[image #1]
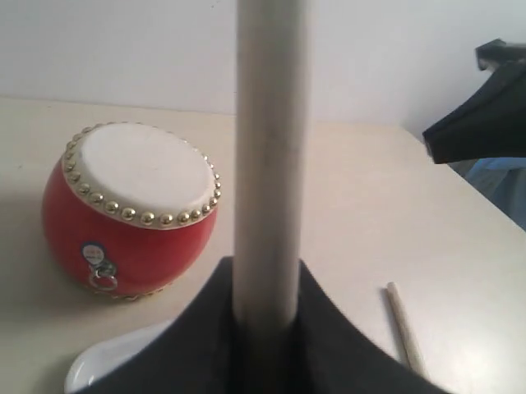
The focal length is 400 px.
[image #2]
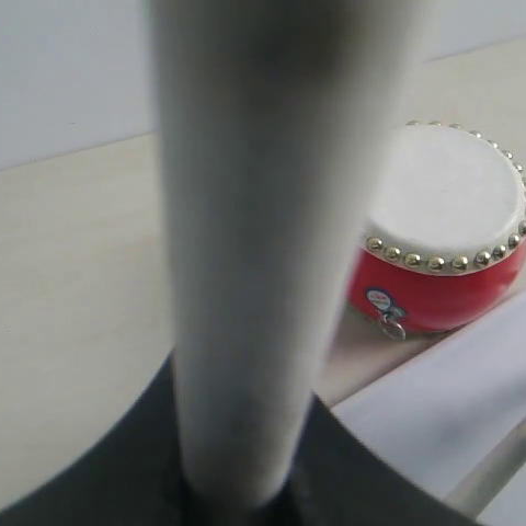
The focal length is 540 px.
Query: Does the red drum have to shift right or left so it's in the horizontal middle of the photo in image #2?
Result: left
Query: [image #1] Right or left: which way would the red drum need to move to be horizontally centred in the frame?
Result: right
